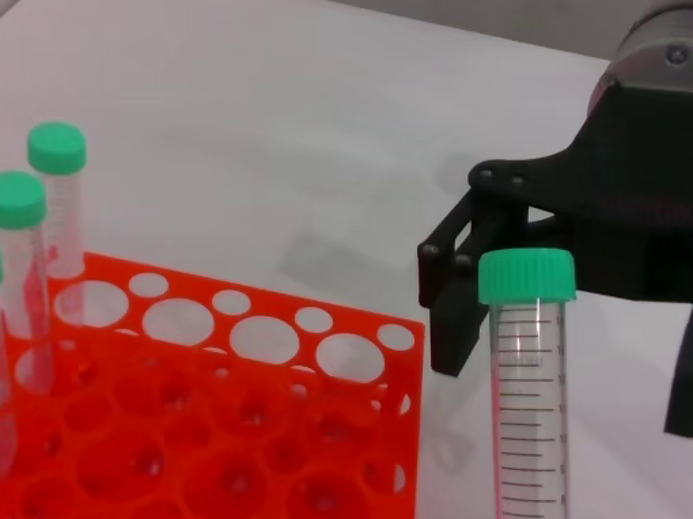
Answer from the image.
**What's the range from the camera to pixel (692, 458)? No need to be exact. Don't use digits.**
forty-one centimetres

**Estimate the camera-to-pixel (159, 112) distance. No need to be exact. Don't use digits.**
fifty-seven centimetres

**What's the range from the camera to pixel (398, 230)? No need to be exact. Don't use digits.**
fifty-one centimetres

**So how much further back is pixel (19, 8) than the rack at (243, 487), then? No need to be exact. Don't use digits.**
thirty-five centimetres

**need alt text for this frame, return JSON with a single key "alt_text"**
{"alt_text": "Black robot gripper at a green-capped graduated tube beside a red tube rack on a white surface"}

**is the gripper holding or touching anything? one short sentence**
It appears to be holding a clear graduated tube with a green cap.

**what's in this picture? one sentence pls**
A black robotic gripper is next to a clear, green-capped tube with graduation marks, with a red rack holding more green-capped tubes to the left on a white surface.

